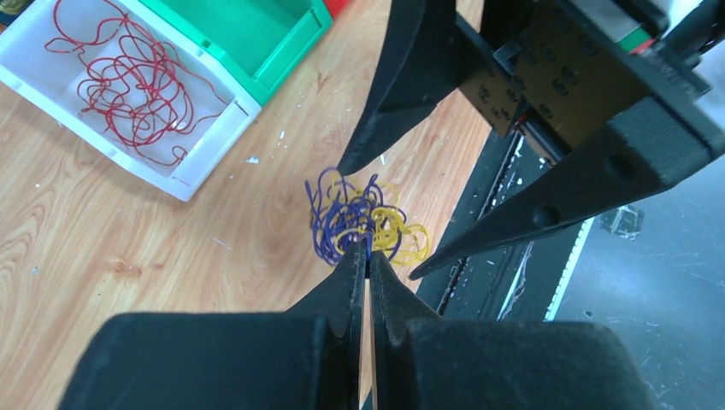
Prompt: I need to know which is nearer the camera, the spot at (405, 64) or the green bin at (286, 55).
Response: The spot at (405, 64).

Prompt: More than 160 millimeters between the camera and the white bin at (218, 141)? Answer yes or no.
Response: Yes.

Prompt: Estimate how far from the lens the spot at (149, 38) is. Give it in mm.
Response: 357 millimeters.

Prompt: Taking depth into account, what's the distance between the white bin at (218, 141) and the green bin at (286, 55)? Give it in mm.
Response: 109 millimeters.

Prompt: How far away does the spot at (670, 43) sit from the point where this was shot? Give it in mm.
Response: 100 millimeters.

